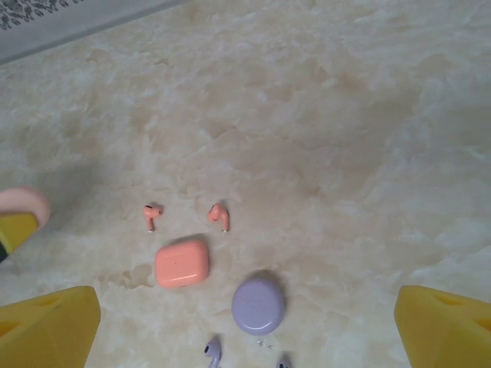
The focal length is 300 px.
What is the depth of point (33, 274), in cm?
39.6
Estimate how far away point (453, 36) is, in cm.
31.3
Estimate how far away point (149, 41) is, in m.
0.481
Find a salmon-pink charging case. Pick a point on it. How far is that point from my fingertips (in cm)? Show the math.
Where the fingertips would meet: pixel (247, 301), depth ≈ 9.3 cm
Salmon-pink charging case: pixel (181, 262), depth ≈ 30.7 cm
Ahead = object depth − fingertip depth = 30.7 − 9.3 = 21.4 cm
Right of the fingertips ≈ -6.6 cm
Down from the fingertips ≈ 4.1 cm
Straight-line distance = √(ahead² + right² + down²) = √(21.4² + (-6.6)² + 4.1²) = 22.8 cm
